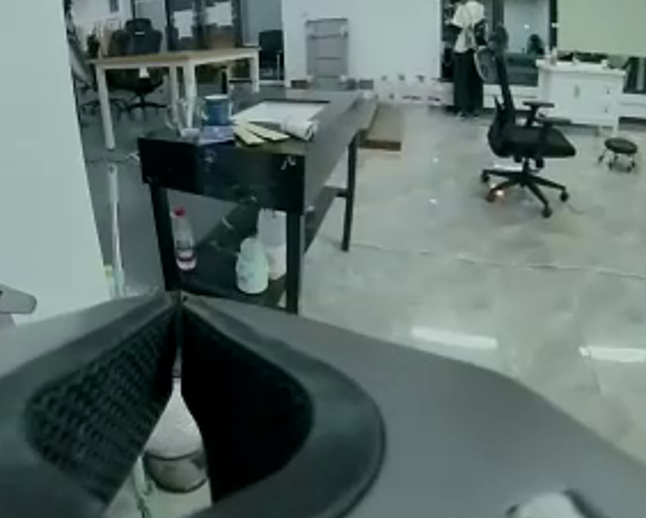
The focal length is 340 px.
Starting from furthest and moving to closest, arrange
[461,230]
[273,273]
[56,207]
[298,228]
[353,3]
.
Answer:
[353,3] > [461,230] > [273,273] > [298,228] > [56,207]

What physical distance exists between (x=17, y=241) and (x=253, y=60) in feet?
8.730

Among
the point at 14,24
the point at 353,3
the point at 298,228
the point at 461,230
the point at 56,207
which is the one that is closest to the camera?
the point at 14,24

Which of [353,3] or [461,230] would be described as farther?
[353,3]

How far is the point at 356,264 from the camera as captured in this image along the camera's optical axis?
194.0 cm

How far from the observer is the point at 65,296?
0.533 metres

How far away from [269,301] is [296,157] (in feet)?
1.668

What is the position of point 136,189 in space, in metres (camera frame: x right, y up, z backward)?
(-1.201, 0.406, -2.034)

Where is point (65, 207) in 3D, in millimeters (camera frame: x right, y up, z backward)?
(-421, 60, -474)

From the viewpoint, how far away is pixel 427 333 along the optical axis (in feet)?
5.152

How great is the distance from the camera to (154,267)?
1490 mm

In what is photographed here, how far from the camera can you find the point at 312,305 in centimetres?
165.7

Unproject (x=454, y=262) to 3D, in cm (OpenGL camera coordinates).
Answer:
(69.5, -4.0, -199.0)

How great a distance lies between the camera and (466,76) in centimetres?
441.6

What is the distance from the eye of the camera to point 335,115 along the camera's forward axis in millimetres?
1086

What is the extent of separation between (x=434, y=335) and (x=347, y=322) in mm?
356

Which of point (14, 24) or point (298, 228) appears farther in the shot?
point (298, 228)

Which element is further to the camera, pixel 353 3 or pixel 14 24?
pixel 353 3

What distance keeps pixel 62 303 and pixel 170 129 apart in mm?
588

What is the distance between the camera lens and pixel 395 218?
237.0cm

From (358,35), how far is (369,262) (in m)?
4.159

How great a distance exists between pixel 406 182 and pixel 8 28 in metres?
2.814

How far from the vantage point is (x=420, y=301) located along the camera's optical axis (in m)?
1.735
